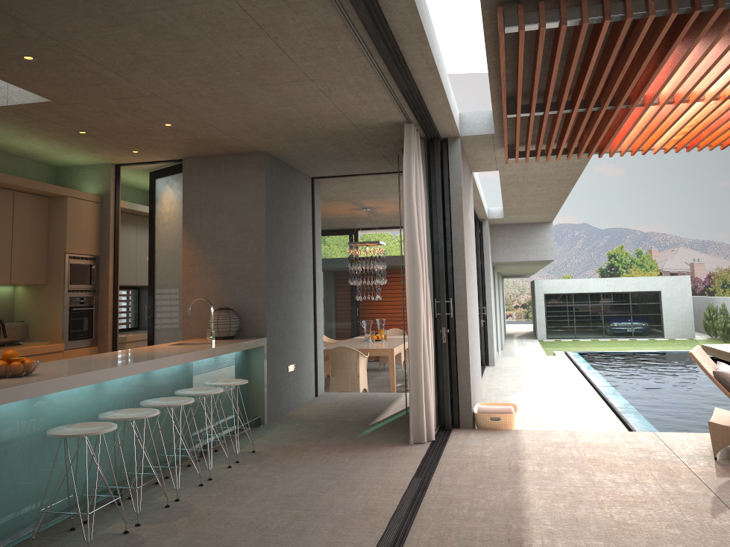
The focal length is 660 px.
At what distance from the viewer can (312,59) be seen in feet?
14.5

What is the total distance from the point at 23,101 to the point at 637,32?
4.62 m

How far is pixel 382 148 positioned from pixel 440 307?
190 centimetres

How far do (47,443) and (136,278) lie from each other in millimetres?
4997

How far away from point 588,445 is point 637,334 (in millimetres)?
26635

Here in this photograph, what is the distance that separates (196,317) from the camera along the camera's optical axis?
738 centimetres

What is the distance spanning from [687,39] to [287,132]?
12.2ft

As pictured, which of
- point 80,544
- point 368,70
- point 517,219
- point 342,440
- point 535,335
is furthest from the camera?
point 535,335

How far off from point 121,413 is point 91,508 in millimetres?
652

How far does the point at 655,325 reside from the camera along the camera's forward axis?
3017cm

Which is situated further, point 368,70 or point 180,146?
point 180,146

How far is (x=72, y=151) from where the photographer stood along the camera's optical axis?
7020 mm

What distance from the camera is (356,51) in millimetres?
4278

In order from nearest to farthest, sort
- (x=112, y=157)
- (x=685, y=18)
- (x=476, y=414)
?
(x=685, y=18) < (x=476, y=414) < (x=112, y=157)

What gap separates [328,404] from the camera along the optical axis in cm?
829

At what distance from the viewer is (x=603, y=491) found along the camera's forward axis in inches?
180

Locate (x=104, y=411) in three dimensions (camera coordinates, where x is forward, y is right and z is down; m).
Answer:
(4.62, -1.79, 0.94)

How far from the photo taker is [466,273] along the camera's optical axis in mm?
6834

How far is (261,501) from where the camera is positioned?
4489 millimetres

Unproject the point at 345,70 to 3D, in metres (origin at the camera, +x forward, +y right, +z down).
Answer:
(4.66, -0.14, -1.47)

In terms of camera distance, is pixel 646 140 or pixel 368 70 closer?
pixel 368 70

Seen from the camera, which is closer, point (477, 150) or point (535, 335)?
point (477, 150)

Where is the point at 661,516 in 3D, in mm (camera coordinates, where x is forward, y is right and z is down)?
(4065, 1767, 1438)
